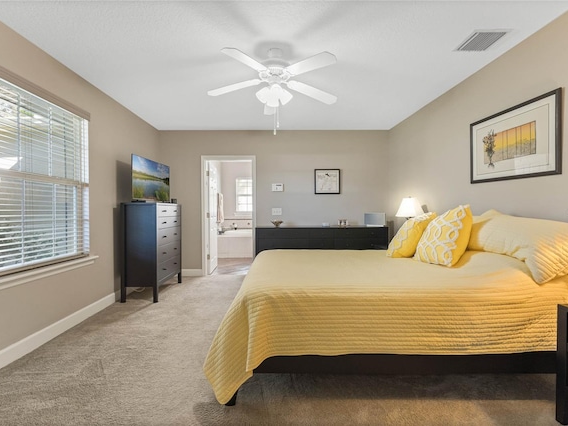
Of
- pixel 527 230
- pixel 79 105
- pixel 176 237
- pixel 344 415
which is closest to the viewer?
pixel 344 415

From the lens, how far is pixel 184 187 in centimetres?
500

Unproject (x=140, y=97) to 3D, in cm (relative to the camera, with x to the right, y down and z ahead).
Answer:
(-166, -133, 346)

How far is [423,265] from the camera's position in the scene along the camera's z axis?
7.45 feet

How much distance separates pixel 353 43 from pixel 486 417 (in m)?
2.55

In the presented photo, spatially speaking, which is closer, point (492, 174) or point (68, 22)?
point (68, 22)

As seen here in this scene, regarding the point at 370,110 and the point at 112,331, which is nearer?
the point at 112,331

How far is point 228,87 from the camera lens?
265 cm

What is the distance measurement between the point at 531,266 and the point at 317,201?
11.4 ft

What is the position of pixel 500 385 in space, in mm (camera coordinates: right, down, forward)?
(1327, 1058, 1849)

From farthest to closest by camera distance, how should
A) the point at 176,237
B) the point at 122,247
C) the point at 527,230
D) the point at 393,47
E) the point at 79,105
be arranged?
the point at 176,237
the point at 122,247
the point at 79,105
the point at 393,47
the point at 527,230

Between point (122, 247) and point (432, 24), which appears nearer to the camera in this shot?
point (432, 24)

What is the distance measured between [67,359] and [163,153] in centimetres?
349

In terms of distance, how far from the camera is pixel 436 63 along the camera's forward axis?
2.66 meters

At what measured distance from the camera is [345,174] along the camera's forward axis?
5.04 m

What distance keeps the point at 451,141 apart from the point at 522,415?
255 centimetres

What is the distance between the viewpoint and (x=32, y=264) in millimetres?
2377

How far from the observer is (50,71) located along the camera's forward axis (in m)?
2.55

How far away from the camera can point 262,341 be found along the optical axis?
1.60 m

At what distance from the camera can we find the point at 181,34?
2.19 m

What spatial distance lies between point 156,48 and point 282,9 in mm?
1097

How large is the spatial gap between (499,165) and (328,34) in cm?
181

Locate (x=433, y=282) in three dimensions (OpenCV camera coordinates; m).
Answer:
(0.87, 0.41, 1.76)
